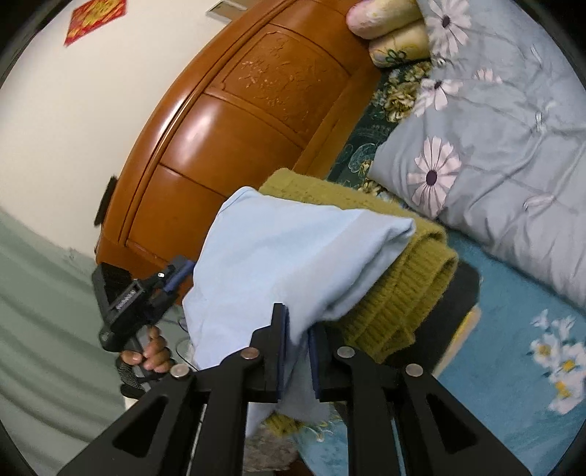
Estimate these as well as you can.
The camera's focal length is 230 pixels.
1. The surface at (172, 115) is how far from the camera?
20.9 inches
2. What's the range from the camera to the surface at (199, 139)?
22.5 inches
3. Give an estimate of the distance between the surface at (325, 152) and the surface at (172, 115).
21.0 inches
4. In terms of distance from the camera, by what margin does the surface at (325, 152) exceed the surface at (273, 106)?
5.1 inches
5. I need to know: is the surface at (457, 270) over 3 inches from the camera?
yes
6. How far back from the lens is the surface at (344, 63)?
24.1 inches
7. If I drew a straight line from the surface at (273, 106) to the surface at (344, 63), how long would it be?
14.2 inches
